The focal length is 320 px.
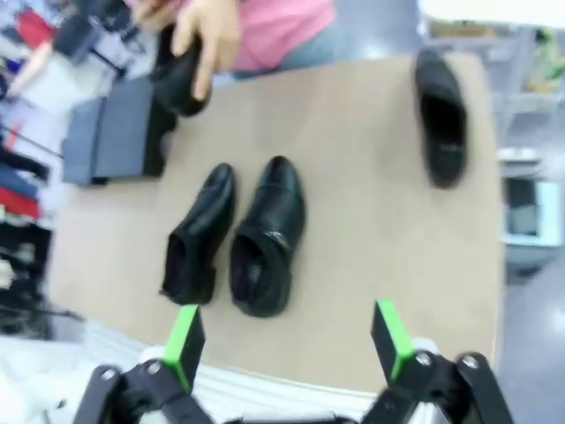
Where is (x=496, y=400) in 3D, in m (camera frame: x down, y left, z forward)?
(0.055, -0.065, 0.070)

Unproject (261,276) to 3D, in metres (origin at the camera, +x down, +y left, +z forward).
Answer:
(0.087, 0.030, 0.475)

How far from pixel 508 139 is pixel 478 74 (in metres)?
1.072

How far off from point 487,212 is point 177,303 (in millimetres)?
509

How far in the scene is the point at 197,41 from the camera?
1.204 feet

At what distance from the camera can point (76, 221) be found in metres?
0.840

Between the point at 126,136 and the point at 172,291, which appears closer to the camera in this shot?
the point at 172,291

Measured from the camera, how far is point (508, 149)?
46.13 inches

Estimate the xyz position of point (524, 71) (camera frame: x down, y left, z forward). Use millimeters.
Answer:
(-450, -746, 705)

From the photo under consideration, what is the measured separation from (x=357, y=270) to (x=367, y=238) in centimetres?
5.2

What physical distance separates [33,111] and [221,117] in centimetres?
526.6

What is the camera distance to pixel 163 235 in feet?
2.156

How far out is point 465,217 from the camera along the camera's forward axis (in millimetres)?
419

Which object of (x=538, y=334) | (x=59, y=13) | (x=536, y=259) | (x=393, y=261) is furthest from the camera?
(x=59, y=13)

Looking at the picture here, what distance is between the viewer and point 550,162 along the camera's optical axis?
1119 mm

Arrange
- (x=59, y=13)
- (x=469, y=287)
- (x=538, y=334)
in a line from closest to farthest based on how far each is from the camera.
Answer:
(x=469, y=287) → (x=538, y=334) → (x=59, y=13)

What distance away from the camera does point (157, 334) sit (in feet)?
1.964

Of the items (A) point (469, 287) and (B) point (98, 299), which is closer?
(A) point (469, 287)

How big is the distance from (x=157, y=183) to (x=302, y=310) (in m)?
0.451

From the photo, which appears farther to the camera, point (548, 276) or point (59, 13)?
point (59, 13)

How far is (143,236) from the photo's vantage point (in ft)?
2.250

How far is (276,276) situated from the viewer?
17.75 inches

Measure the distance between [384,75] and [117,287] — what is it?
0.736 m
